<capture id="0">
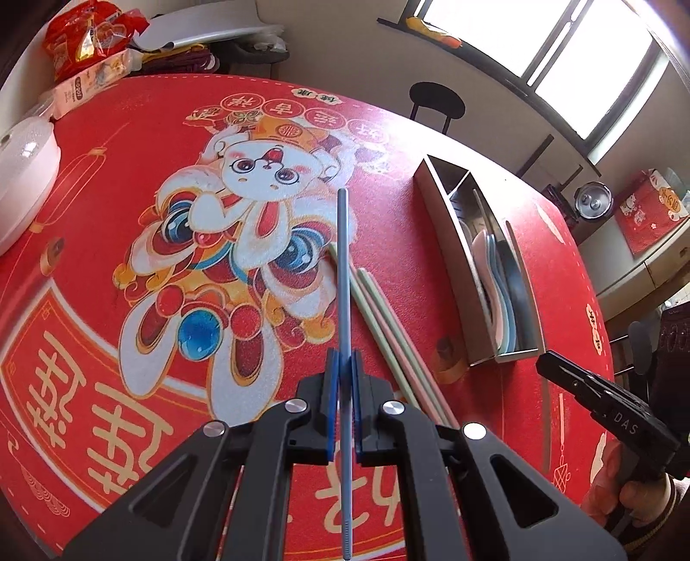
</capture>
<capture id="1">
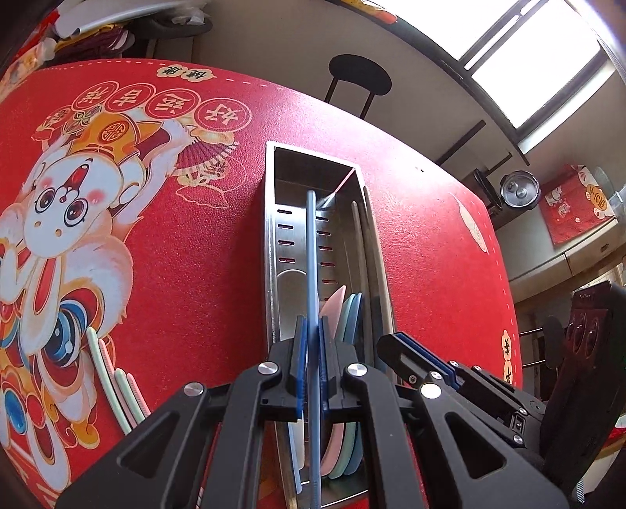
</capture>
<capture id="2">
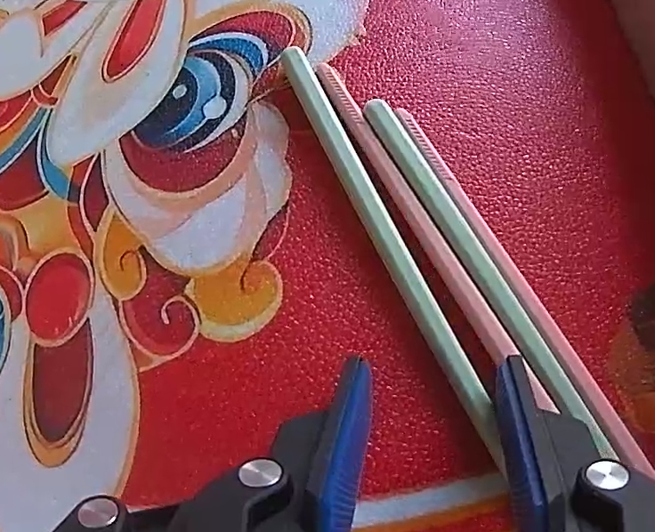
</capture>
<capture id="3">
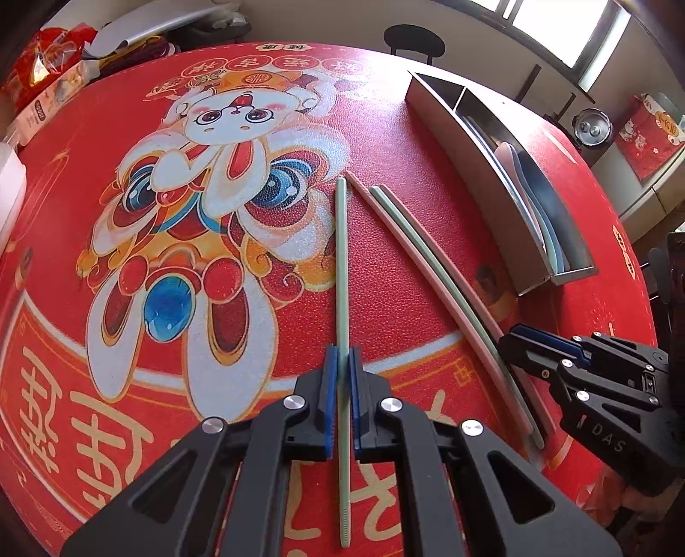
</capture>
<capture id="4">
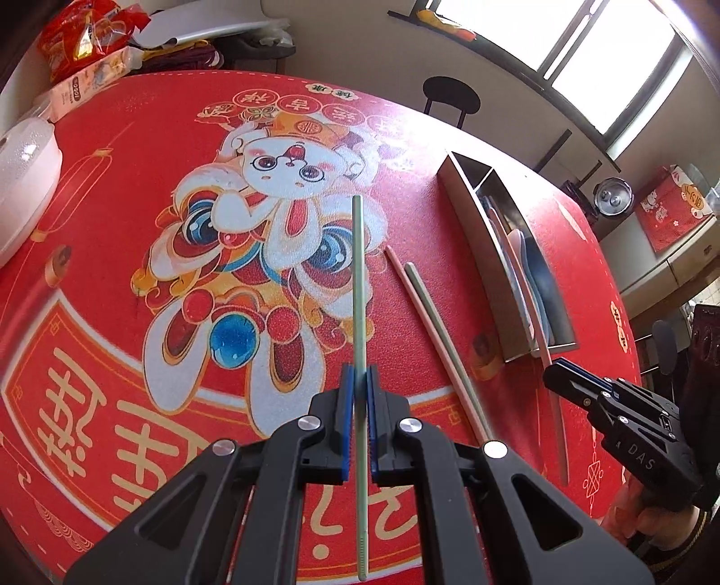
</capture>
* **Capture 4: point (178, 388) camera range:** 14.6 centimeters
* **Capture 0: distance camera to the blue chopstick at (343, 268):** 14.6 centimeters
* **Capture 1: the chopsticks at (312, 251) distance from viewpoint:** 14.5 centimeters
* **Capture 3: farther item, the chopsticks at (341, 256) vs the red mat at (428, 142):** The red mat
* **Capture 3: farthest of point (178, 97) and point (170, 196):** Point (178, 97)
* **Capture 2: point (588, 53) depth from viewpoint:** 17.2 centimeters
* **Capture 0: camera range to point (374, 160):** 33.9 centimeters
